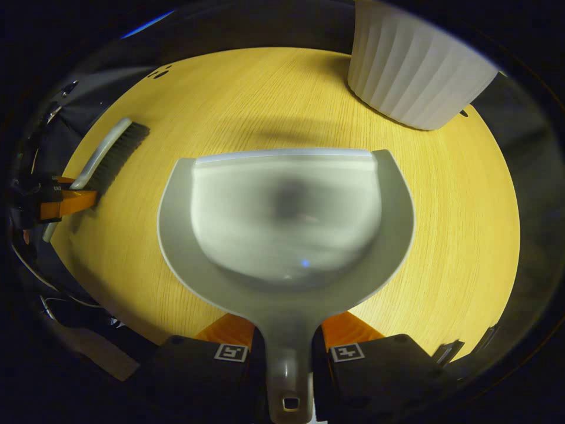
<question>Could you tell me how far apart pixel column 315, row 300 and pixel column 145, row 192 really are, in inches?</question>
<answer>Roughly 8.9 inches.</answer>
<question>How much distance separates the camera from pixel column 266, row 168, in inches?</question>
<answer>Maybe 6.7 inches.</answer>
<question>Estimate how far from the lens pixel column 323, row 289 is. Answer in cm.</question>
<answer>Estimated at 13.3 centimetres.</answer>
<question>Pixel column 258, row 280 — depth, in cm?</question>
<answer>Pixel column 258, row 280 sits about 14.6 centimetres away.</answer>
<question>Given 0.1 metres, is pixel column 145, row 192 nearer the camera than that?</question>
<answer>no</answer>
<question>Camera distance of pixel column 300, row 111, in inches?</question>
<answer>Around 8.3 inches.</answer>
